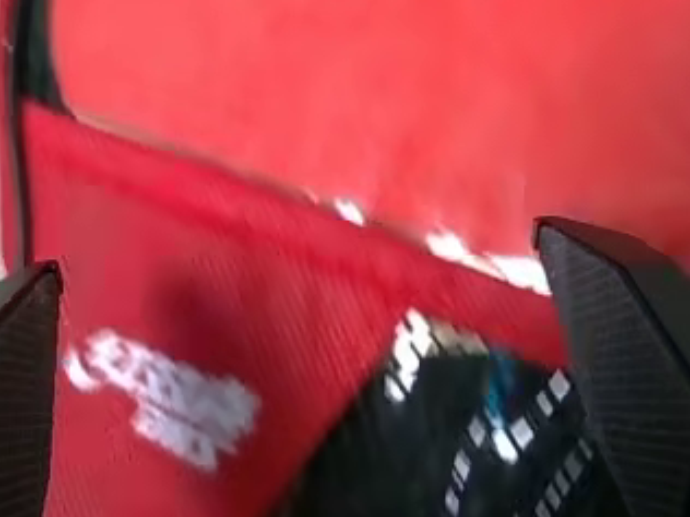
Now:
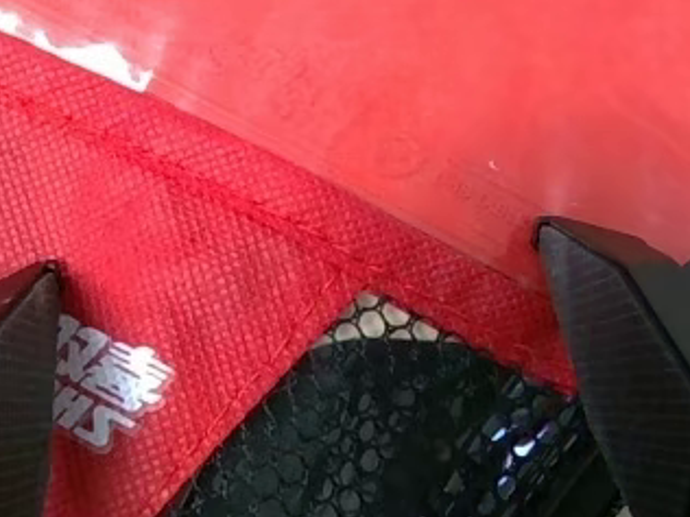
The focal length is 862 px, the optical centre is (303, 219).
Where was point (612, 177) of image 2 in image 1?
[670, 184]
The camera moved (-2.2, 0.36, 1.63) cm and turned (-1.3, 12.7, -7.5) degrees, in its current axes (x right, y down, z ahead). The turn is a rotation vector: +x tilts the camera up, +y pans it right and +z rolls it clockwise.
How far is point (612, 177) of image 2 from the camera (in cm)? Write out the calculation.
Same point in image 1: (670, 184)
Lens distortion: small
With the camera's turn undone = (670, 184) rotated by (1.3, -12.7, 7.5) degrees = (464, 200)
Disparity in x = 464 - 612 = -148 px
Pixels from centre = 464 - 303 = 161 px
Depth = (focal length × move right - pixels from centre × move ahead) / disparity = (862 × (-2.2) - 161 × 1.63) / (-148) = (-1896.4 - 262.43) / (-148) = -2158.83 / (-148) = 14.6 cm
